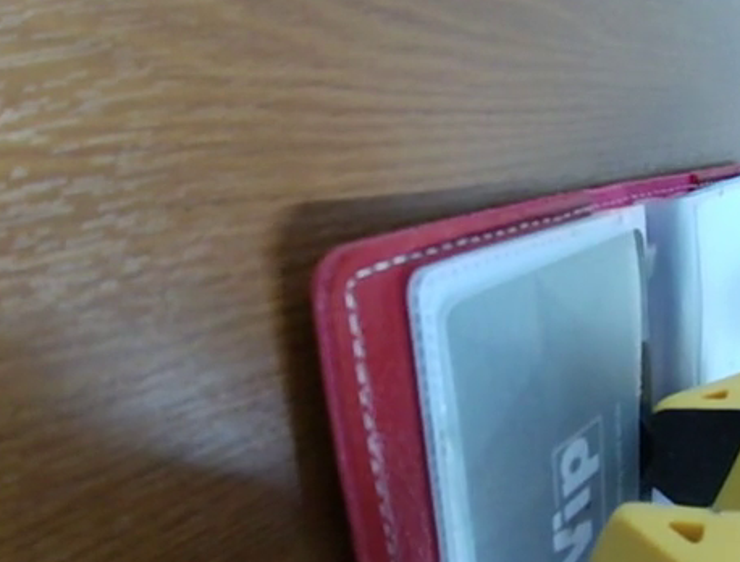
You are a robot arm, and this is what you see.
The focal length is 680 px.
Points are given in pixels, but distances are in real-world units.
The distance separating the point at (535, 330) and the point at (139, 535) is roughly 61 millimeters.
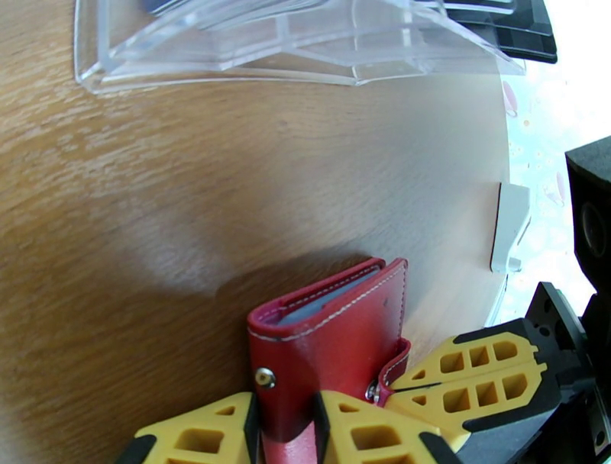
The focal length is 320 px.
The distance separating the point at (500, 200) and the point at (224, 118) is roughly 402 millimeters.
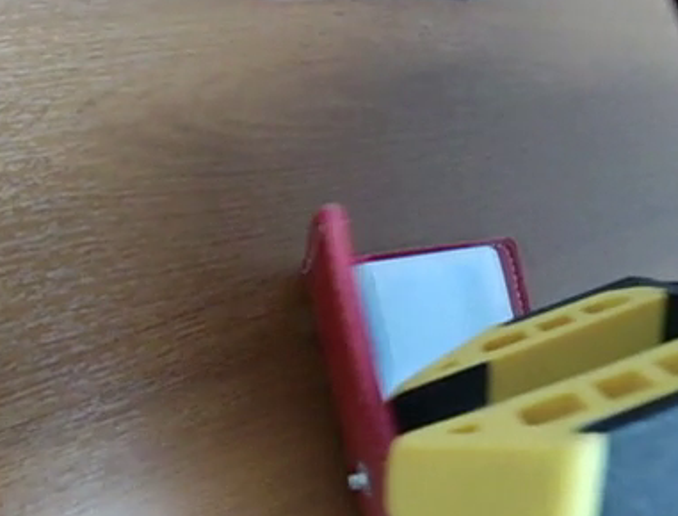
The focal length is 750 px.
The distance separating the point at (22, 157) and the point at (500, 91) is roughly 166 millimeters.
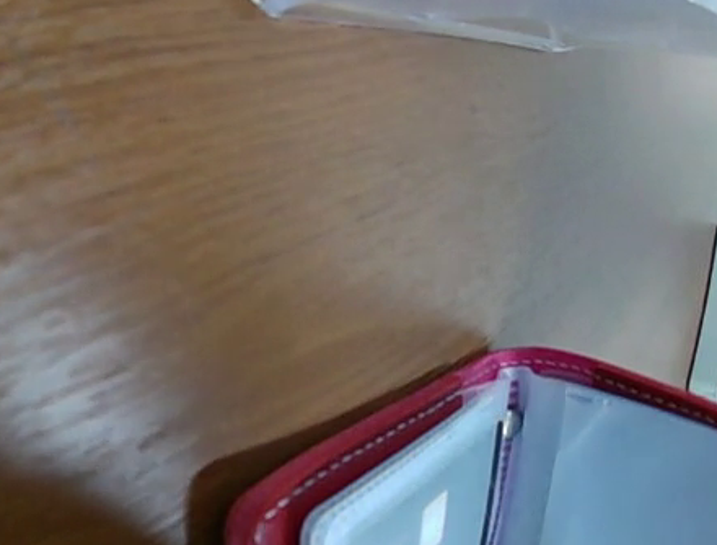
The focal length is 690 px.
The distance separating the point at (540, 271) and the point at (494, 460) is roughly 46 millimeters.
